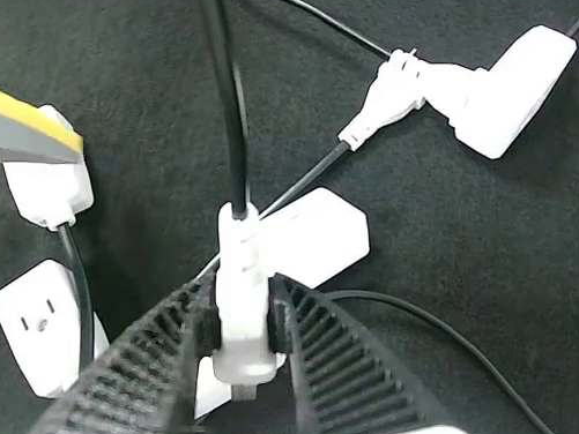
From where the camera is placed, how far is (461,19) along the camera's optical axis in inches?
9.48

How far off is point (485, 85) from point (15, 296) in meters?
0.199

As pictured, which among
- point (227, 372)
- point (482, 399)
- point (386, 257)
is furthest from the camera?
point (386, 257)

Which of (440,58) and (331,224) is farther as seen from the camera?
(440,58)

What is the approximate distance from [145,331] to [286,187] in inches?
4.93

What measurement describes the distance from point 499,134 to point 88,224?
0.575ft

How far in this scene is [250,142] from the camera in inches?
9.25

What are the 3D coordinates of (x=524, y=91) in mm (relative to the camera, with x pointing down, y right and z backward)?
(-47, 88, -196)

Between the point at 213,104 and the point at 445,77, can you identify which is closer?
the point at 445,77

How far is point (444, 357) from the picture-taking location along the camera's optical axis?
18.9 cm

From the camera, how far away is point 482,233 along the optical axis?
20.3 cm

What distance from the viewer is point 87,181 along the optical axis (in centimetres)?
23.1

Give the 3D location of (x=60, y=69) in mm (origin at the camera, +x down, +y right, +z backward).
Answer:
(-73, -114, -264)

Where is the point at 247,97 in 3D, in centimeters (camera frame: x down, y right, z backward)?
(-5.6, -1.9, -24.4)

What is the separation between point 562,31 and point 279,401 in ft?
0.652

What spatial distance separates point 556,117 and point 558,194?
35mm

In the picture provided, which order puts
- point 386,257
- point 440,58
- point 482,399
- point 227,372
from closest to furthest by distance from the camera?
point 227,372, point 482,399, point 386,257, point 440,58

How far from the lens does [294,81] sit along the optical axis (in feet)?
0.798

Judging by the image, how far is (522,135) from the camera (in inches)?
8.48

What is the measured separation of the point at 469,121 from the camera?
0.202 metres

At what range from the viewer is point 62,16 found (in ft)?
0.913

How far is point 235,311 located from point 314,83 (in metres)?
0.145

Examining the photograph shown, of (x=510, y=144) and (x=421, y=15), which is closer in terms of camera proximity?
(x=510, y=144)
